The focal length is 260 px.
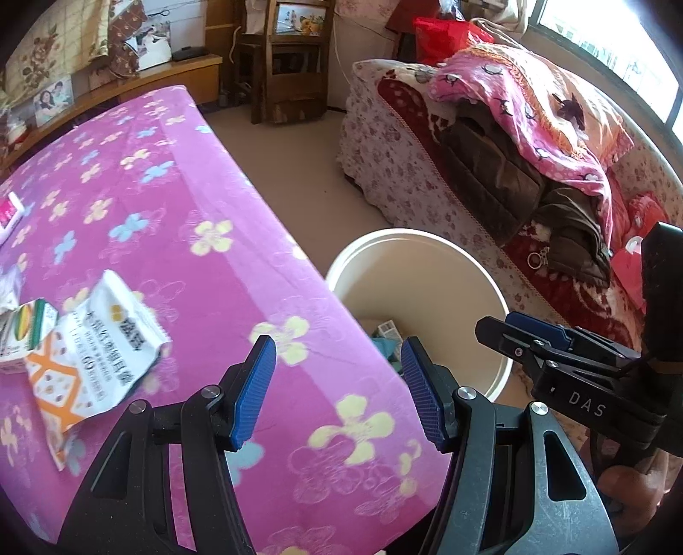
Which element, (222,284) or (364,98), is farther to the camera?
(364,98)

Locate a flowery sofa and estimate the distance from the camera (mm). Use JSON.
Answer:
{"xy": [383, 141], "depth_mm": 703}

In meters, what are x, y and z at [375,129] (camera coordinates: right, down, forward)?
(0.114, -0.458, 0.708)

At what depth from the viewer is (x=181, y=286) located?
0.554ft

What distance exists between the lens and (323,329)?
173 millimetres

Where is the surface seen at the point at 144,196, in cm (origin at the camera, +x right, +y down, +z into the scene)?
(-20.4, -8.7, 21.1)

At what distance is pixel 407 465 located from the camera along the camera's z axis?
0.423 feet

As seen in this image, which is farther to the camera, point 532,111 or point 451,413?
point 532,111

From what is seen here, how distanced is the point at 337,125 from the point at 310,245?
35.78 inches

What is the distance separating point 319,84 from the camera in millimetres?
1116

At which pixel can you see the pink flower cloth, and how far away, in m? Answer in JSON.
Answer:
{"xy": [179, 222], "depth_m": 0.201}

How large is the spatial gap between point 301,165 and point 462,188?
71.8cm

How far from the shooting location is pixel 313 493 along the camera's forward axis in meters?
0.112

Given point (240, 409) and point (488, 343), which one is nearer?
point (240, 409)

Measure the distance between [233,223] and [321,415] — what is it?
6.51 inches

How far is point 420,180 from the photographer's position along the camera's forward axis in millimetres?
646

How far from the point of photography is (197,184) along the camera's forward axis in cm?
23.2

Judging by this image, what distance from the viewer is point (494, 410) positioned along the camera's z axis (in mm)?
64

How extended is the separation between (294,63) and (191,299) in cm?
154.2
